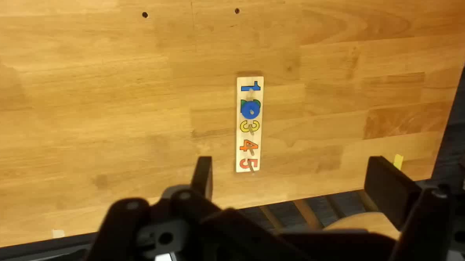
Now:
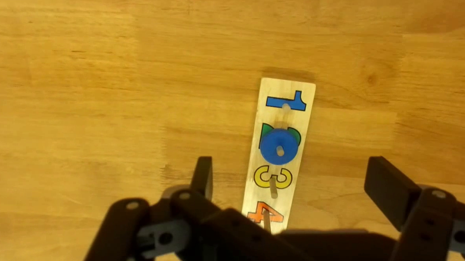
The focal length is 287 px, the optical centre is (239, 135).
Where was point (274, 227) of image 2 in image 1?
[254, 152]
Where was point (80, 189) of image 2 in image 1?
[147, 152]
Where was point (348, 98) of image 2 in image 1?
[280, 80]
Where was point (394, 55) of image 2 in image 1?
[297, 56]
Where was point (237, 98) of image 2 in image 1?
[226, 89]
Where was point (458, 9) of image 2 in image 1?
[322, 31]
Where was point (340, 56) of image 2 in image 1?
[273, 60]
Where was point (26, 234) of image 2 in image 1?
[118, 185]
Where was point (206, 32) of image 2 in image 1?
[206, 59]
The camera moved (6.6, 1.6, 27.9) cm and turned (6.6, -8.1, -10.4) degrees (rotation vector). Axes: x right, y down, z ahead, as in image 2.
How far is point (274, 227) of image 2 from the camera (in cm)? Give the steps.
In image 1: (254, 152)
Lens distortion: small
With the camera's turn undone = (254, 152) rotated by (-6.6, 8.1, 10.4) degrees = (289, 192)
Parallax in y = 192 − 227 = -35 px
Pixels from centre = 192 − 135 = 57 px
Depth = (focal length × move down − pixels from centre × move ahead) / parallax = (287 × 1.6 − 57 × 27.9) / (-35) = (459.2 − 1590.3) / (-35) = -1131.1 / (-35) = 32.3 cm
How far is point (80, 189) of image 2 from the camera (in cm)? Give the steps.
In image 1: (147, 152)
Lens distortion: small
With the camera's turn undone = (147, 152) rotated by (-6.6, 8.1, 10.4) degrees = (185, 171)
Parallax in x = 185 − 80 = 105 px
Pixels from centre = 185 − 239 = -54 px
Depth = (focal length × move right − pixels from centre × move ahead) / parallax = (287 × 6.6 − (-54) × 27.9) / 105 = (1894.2 − (-1506.6)) / 105 = 3400.8 / 105 = 32.4 cm
